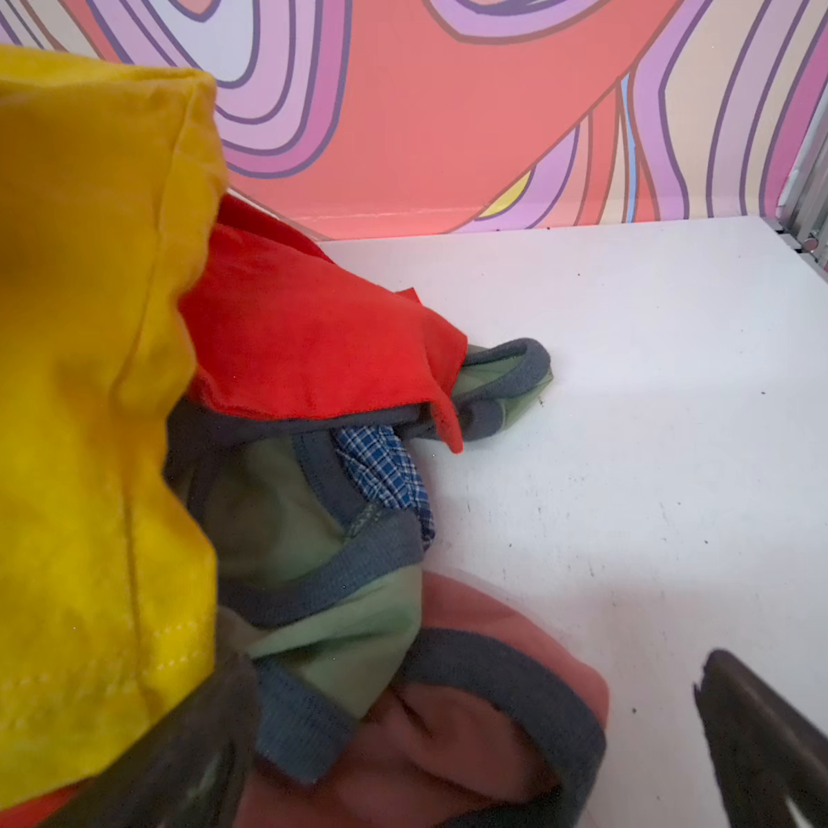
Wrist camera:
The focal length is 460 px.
### Were the photo reflected across its vertical midline, where would the yellow garment at <26, 596> end up, right or left?
A: left
B: right
B

### Which way should the gripper drift, left or right, to steer clear of the yellow garment at <26, 596>?
A: right
B: left
A

